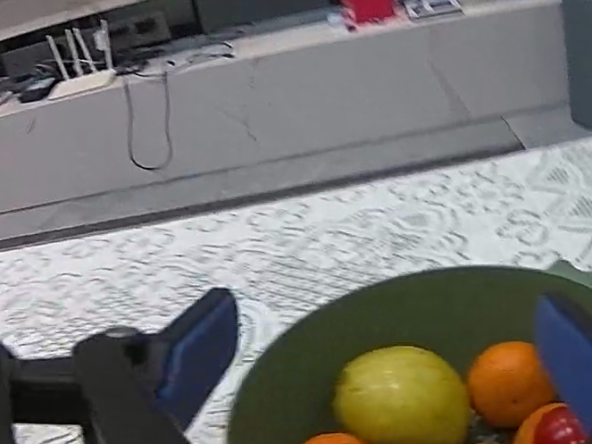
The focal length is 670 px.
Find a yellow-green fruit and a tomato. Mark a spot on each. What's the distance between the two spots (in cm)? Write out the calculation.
Yellow-green fruit: at (396, 397), depth ≈ 31.3 cm
Tomato: at (560, 433), depth ≈ 26.9 cm
Offset across the image ≈ 7.2 cm
Depth offset = 31.3 - 26.9 = 4.4 cm
Distance = sqrt(offset across the image^2 + depth offset^2) = sqrt(7.2^2 + 4.4^2) = 8.4 cm
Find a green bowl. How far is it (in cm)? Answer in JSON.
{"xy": [455, 313], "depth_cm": 36.5}
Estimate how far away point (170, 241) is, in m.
0.63
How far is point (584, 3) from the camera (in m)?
1.61
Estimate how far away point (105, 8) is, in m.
1.93
